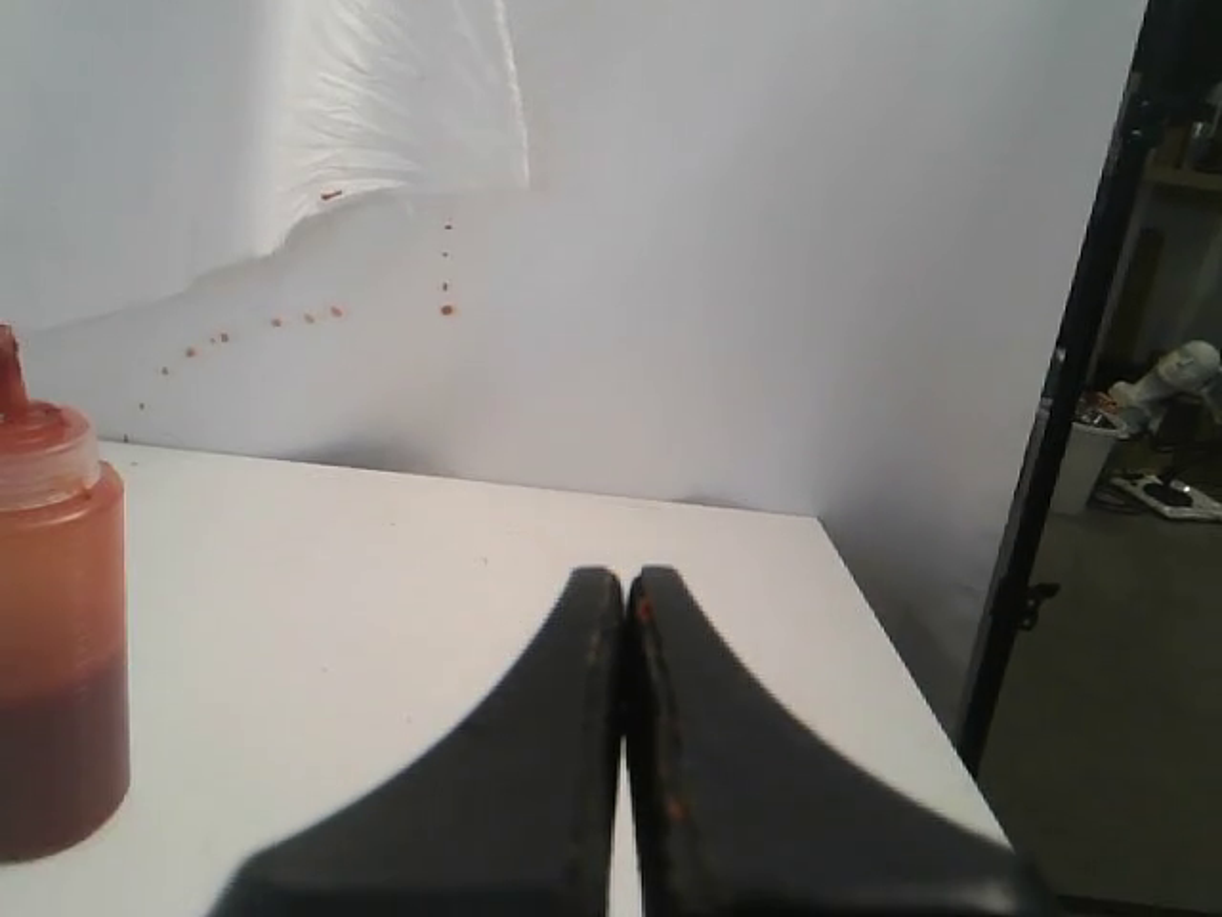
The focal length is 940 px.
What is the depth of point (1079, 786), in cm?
191.3
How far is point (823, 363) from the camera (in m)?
0.78
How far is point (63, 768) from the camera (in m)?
0.37
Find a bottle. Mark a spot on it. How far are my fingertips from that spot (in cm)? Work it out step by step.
Where the fingertips would meet: pixel (621, 684), depth ≈ 12.0 cm
Bottle: pixel (56, 633), depth ≈ 35.2 cm
Forward = object depth - fingertip depth = 35.2 - 12.0 = 23.2 cm
Right of the fingertips ≈ -20.6 cm
Down from the fingertips ≈ 4.5 cm
Total distance = √(forward² + right² + down²) = √(23.2² + (-20.6)² + 4.5²) = 31.4 cm
